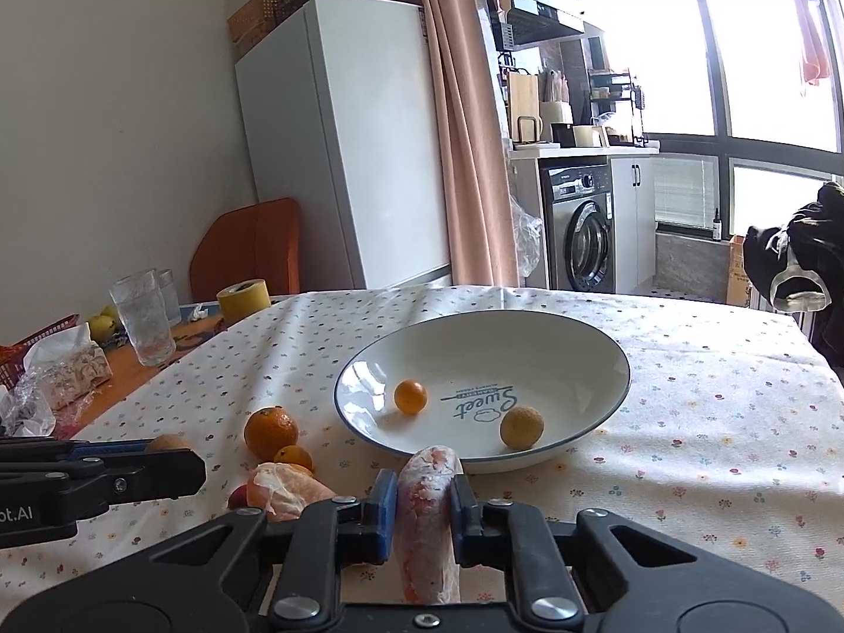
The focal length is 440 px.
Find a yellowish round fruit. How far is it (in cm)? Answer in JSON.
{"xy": [522, 426], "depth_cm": 26.0}
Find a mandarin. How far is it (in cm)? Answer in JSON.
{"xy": [270, 432], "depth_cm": 29.1}
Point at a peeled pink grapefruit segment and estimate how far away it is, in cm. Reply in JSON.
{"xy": [426, 517], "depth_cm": 11.6}
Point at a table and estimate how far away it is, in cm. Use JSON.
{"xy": [708, 434], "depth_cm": 24.7}
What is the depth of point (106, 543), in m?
0.230
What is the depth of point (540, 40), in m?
1.859
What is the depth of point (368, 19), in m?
0.882
